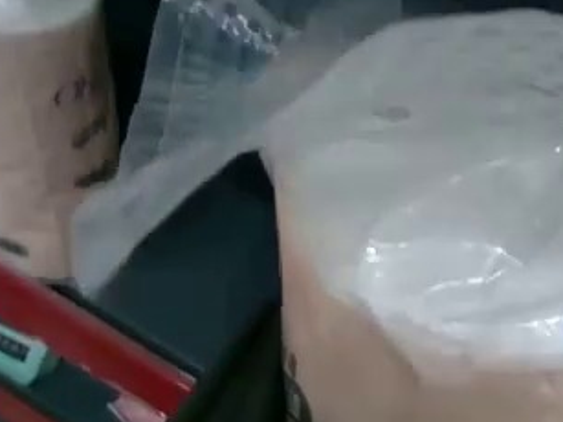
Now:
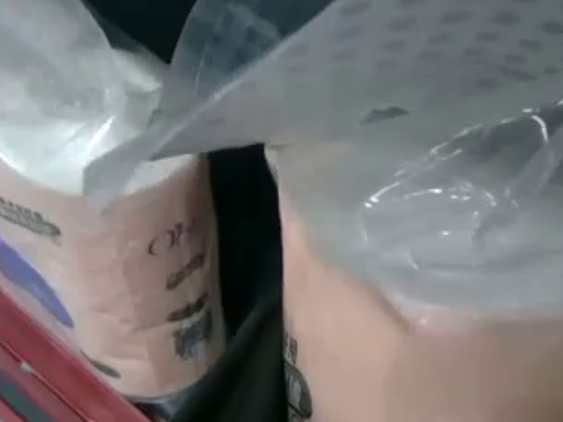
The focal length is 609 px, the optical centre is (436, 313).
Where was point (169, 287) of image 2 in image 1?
[75, 145]
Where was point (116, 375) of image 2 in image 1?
[24, 252]
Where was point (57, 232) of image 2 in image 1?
out of view
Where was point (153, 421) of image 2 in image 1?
[65, 303]
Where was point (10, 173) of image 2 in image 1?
out of view
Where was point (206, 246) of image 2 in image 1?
[107, 104]
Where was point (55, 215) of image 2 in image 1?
out of view
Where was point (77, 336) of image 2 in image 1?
out of view
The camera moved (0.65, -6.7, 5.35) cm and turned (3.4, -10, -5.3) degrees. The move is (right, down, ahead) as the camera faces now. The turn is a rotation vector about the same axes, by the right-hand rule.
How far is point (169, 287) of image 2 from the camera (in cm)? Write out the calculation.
In image 1: (75, 145)
Lens distortion: small
With the camera's turn undone = (75, 145) rotated by (-3.4, 10, 5.3) degrees = (224, 170)
Parallax in y = 170 - 287 = -117 px
Pixels from centre = 170 - 313 = -143 px
Depth = (focal length * move down - pixels from centre * move ahead) / parallax = (609 * (-6.7) - (-143) * 5.35) / (-117) = (-4080.3 - (-765.05)) / (-117) = -3315.25 / (-117) = 28.3 cm
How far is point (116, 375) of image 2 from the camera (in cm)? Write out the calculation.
In image 1: (24, 252)
Lens distortion: small
With the camera's turn undone = (24, 252) rotated by (-3.4, 10, 5.3) degrees = (170, 263)
Parallax in y = 263 - 375 = -112 px
Pixels from centre = 263 - 313 = -50 px
Depth = (focal length * move down - pixels from centre * move ahead) / parallax = (609 * (-6.7) - (-50) * 5.35) / (-112) = (-4080.3 - (-267.5)) / (-112) = -3812.8 / (-112) = 34.0 cm
